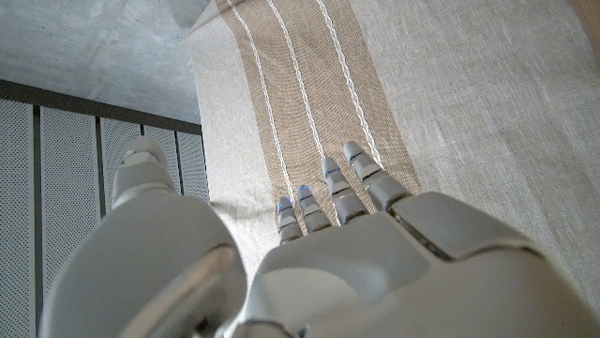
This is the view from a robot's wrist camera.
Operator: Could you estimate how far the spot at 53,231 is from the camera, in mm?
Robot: Roughly 868 millimetres.
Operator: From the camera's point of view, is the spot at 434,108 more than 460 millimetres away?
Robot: No.
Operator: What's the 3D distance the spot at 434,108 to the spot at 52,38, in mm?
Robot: approx 1214 millimetres
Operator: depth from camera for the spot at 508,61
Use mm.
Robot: I'd estimate 319 millimetres.
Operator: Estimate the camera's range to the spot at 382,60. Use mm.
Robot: Close to 413 millimetres.
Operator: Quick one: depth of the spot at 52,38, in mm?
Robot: The depth is 744 millimetres.
